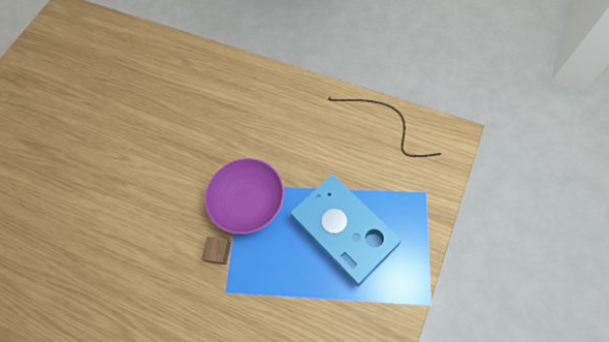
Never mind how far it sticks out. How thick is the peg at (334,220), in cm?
4.8

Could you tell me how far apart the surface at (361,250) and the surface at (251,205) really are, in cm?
26.2

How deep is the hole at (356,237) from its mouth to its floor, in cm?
0.6

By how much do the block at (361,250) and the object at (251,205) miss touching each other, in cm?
2.5

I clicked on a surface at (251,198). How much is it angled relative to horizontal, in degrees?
0

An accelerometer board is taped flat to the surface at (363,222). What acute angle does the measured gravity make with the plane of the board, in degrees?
90

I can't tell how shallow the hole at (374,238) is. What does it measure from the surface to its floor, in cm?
4.5

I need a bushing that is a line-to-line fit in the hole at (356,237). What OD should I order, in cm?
1.7

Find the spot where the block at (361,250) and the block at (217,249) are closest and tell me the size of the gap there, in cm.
13.8

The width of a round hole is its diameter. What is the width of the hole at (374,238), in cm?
3.6

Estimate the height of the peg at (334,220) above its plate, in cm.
0.6

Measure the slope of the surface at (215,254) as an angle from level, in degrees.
0

